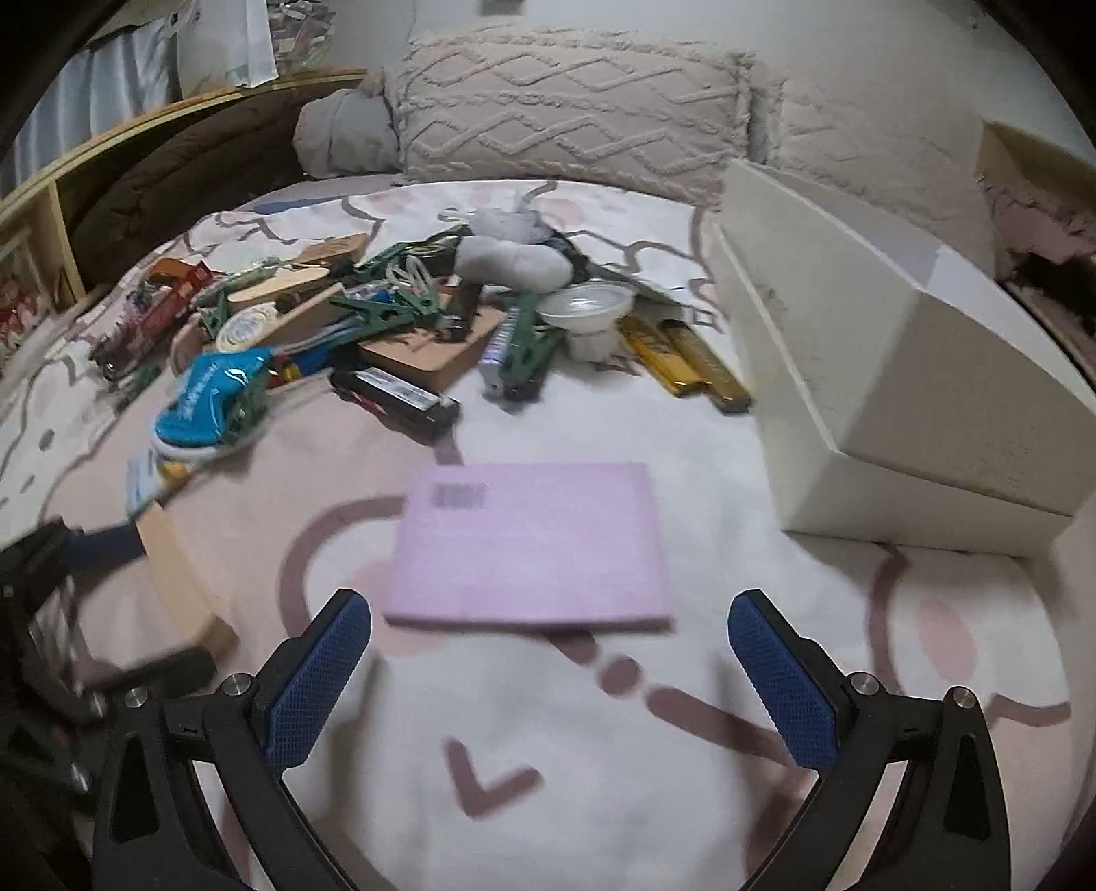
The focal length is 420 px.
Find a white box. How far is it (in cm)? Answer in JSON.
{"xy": [827, 490], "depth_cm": 14.2}
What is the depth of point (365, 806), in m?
0.083
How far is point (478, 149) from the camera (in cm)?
58.1
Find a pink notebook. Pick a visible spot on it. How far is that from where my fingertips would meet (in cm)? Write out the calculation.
Where the fingertips would meet: pixel (555, 588), depth ≈ 12.9 cm
Pink notebook: pixel (546, 545), depth ≈ 14.2 cm
Forward = object depth - fingertip depth = 14.2 - 12.9 = 1.3 cm
Right of the fingertips ≈ -0.3 cm
Down from the fingertips ≈ -1.1 cm
Total distance = sqrt(forward^2 + right^2 + down^2) = sqrt(1.3^2 + (-0.3)^2 + (-1.1)^2) = 1.7 cm
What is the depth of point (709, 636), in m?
0.127
